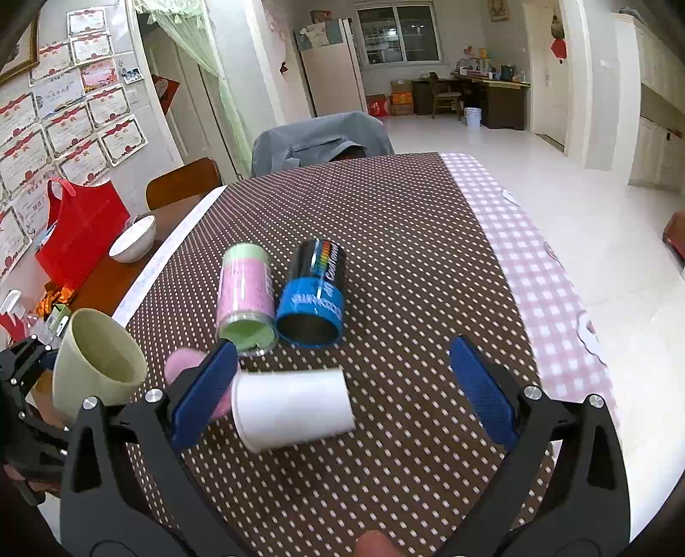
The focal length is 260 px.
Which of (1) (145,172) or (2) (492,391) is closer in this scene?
(2) (492,391)

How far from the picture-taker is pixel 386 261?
0.35 metres

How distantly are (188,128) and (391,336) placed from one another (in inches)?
98.15

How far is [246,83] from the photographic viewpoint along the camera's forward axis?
5.794 ft

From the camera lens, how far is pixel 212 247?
0.47 meters

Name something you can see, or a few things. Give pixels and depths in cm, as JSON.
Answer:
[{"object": "pink-and-green canister", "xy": [246, 300], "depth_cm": 25.7}, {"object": "white cup", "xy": [293, 406], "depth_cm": 17.1}, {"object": "grey-covered chair", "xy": [317, 141], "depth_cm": 85.7}, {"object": "pink cup", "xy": [179, 359], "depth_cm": 21.8}, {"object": "white bowl", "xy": [132, 244], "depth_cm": 48.7}, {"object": "blue-and-black can", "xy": [314, 304], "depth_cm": 23.9}]

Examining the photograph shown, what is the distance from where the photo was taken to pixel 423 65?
3555 millimetres

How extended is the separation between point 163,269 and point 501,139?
352.7cm

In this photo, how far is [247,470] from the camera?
0.18 m

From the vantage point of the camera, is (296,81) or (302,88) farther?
(302,88)

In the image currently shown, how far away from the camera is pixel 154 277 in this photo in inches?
17.32

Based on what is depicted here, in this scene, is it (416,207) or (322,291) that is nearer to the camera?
(322,291)

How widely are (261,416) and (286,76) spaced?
288.4 cm

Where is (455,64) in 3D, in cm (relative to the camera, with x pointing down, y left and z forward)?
(-359.5, -201.1, 342.4)

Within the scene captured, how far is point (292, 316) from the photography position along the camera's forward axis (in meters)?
0.24

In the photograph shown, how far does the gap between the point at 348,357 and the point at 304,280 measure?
0.09 m

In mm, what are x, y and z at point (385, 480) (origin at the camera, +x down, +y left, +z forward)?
(174, -34, 158)

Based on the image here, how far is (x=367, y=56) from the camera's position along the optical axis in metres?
3.58
